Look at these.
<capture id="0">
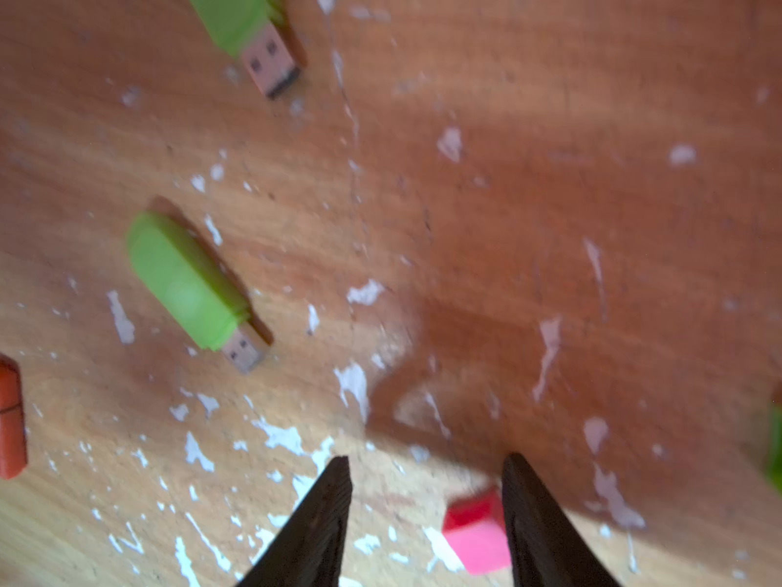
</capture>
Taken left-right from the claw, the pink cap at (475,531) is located 1.4 centimeters right.
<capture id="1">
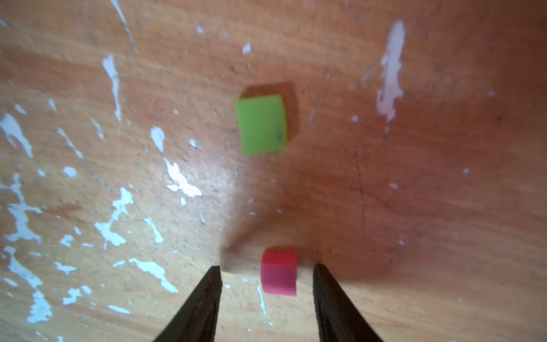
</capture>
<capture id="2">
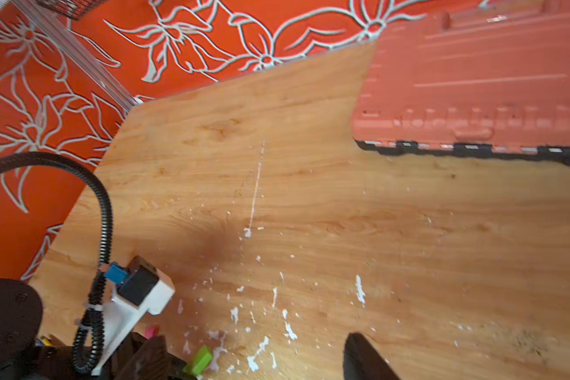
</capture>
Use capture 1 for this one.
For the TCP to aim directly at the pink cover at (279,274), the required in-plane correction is 0.5 centimeters right and 0.7 centimeters up.
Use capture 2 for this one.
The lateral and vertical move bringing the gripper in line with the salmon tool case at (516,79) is 26.1 centimeters right and 4.5 centimeters up.
